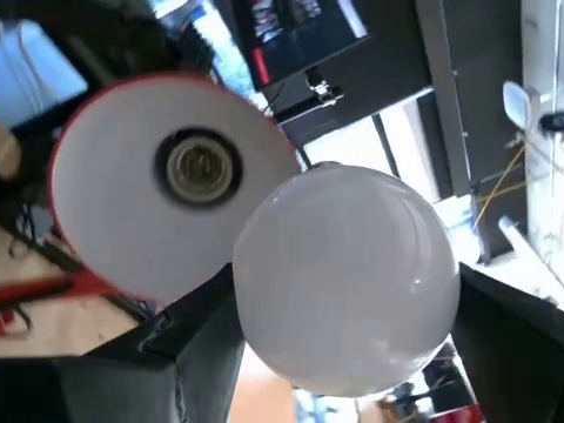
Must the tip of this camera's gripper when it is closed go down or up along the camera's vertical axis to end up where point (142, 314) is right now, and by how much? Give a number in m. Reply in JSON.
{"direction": "down", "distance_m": 0.212}

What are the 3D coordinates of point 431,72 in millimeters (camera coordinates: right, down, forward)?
(1343, -1246, 3302)

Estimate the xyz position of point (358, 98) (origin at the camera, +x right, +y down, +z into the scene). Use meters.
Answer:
(0.715, -1.045, 3.468)

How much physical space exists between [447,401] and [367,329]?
334.9 cm

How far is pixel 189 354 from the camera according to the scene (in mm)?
66

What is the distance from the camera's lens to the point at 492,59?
10.770ft

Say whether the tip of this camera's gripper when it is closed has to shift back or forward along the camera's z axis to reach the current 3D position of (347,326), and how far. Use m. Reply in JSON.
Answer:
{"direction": "back", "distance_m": 0.026}

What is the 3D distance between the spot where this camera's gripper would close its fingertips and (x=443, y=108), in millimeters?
3895

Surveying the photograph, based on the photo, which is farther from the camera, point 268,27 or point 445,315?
point 268,27

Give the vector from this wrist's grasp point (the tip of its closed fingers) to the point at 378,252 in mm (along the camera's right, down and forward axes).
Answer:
(2, -10, -26)

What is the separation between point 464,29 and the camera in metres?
3.097

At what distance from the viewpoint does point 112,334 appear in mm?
793

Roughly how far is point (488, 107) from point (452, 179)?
855 millimetres

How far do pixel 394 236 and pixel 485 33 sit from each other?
3.825 metres

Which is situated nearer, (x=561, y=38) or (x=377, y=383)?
(x=377, y=383)

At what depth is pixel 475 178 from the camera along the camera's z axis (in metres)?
4.154

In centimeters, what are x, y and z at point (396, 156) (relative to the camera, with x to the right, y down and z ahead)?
(120.1, -57.0, 389.5)

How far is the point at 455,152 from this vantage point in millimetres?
3878

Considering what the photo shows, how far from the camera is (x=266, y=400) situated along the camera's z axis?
125.8 centimetres

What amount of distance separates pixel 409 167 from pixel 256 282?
416.6 cm

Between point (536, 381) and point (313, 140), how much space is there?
12.452 feet

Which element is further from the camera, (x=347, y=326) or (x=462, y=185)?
(x=462, y=185)

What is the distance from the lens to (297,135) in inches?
146.20

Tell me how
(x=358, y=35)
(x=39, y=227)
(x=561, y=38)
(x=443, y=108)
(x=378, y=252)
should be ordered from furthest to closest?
(x=443, y=108), (x=561, y=38), (x=358, y=35), (x=39, y=227), (x=378, y=252)

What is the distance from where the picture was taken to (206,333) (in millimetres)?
72

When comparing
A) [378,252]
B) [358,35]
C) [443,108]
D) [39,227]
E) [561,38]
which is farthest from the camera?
[443,108]
